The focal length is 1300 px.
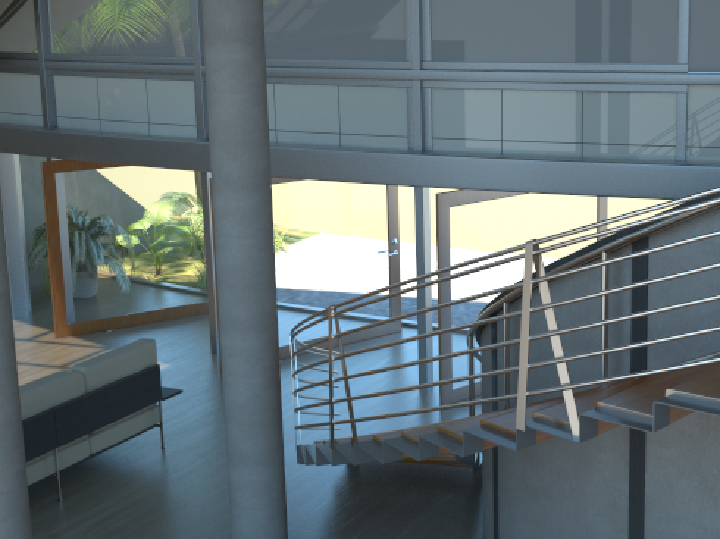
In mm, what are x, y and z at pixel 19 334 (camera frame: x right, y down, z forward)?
(-3814, 726, 14966)

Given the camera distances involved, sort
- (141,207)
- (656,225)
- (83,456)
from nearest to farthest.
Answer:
(656,225)
(83,456)
(141,207)

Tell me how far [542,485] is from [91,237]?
836 cm

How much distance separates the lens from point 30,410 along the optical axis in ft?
32.1

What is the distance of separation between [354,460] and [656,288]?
1781 mm

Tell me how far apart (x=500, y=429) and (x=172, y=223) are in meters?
9.94

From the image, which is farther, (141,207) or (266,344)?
(141,207)

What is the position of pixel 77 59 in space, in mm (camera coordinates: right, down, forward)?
(-3062, -2285, 14384)

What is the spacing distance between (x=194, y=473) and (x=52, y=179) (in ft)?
16.6

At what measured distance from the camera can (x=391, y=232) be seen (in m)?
14.2

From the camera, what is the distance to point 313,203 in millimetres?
13536

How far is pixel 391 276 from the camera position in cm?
1429

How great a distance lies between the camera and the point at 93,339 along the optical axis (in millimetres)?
14611

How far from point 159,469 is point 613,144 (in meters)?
4.70

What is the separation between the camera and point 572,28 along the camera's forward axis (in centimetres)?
1114

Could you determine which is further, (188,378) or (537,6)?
(188,378)

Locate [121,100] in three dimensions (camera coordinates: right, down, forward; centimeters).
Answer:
(-253, -180, 1407)

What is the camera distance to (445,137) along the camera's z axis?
1192 centimetres

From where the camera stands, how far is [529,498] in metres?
7.81

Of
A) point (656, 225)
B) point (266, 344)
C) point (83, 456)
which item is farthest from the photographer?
point (83, 456)

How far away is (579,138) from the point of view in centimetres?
1131

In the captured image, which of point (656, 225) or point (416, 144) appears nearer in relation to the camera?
point (656, 225)

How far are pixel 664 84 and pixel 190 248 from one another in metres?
6.54
